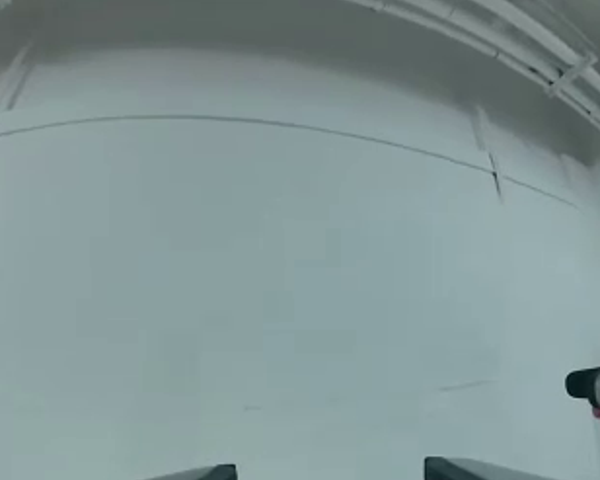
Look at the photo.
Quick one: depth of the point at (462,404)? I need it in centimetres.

92.9cm.

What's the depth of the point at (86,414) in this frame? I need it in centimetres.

70.3cm.

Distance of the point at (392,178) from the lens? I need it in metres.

1.290m.

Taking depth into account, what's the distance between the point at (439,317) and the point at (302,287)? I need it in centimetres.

56.6cm.

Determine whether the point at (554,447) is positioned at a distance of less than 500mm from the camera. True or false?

False.

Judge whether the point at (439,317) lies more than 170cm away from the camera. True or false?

False.

